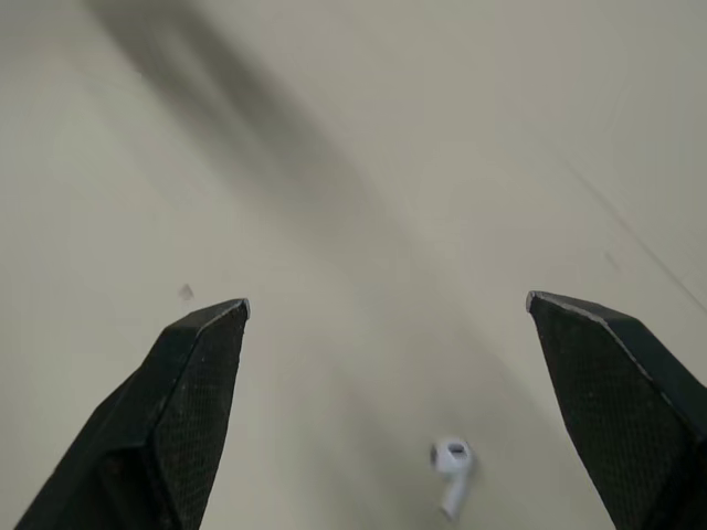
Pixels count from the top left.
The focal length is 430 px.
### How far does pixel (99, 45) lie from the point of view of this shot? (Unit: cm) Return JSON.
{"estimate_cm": 28.2}

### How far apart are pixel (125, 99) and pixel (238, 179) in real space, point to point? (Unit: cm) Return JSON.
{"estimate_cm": 9.5}

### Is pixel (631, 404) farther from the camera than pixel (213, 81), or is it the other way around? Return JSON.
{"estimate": "pixel (213, 81)"}

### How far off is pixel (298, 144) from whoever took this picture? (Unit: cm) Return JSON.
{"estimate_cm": 26.3}

